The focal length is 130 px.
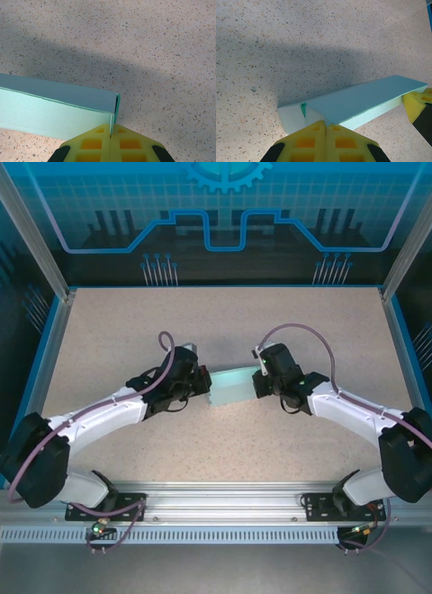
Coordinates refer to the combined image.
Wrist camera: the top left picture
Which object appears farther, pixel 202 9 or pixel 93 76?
pixel 202 9

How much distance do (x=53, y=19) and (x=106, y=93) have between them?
225 millimetres

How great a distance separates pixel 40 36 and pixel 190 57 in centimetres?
26.8

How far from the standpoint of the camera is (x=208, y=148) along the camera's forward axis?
0.602 ft

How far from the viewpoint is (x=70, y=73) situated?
219mm

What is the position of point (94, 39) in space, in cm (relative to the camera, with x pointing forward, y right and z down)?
(23.7, -2.5, -7.6)

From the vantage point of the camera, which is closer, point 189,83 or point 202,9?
point 189,83

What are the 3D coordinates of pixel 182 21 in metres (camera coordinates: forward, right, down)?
(0.246, 0.139, -0.114)

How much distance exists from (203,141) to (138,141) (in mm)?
176

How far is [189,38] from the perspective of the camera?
0.235 metres

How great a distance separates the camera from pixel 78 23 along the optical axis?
0.813ft

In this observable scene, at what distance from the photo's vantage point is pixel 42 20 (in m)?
0.251

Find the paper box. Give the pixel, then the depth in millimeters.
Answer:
(50, 104), 89 millimeters

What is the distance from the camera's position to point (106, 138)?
0.071 m

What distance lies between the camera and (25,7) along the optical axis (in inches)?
10.25

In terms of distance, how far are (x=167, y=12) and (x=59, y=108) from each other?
0.267 m

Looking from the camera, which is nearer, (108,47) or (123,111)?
(123,111)

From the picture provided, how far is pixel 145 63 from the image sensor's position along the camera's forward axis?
22.2cm
